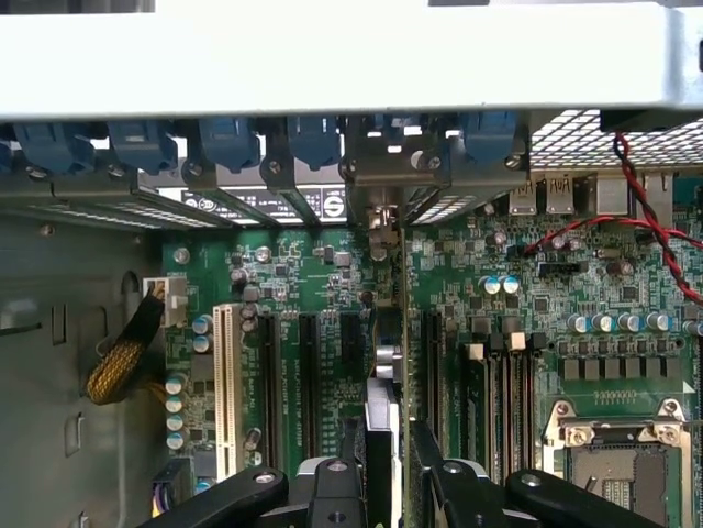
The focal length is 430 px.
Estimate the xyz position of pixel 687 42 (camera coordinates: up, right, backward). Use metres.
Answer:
(0.037, 0.055, -0.070)

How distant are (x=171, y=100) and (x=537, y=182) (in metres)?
0.183

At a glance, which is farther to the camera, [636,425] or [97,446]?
[636,425]

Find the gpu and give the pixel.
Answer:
(382,435)

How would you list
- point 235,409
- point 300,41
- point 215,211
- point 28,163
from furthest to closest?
point 235,409 → point 215,211 → point 28,163 → point 300,41

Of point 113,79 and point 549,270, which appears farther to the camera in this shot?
point 549,270

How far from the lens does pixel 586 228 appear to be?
220 millimetres

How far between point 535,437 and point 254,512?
7.10 inches

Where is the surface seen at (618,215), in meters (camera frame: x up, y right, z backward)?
(0.025, 0.122, -0.195)

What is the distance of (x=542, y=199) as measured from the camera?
20.8 centimetres

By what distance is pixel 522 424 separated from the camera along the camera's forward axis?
219 millimetres

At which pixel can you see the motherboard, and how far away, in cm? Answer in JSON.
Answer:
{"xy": [287, 275], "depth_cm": 22.1}

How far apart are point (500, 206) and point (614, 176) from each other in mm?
50

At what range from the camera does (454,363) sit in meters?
0.221

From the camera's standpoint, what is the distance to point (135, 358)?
0.509ft

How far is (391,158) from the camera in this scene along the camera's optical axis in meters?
0.111

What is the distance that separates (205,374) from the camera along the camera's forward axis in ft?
0.710

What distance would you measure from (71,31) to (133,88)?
0.043 feet

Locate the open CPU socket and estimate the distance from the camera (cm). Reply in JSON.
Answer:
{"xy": [622, 447], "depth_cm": 21.9}

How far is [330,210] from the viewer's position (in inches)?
8.74
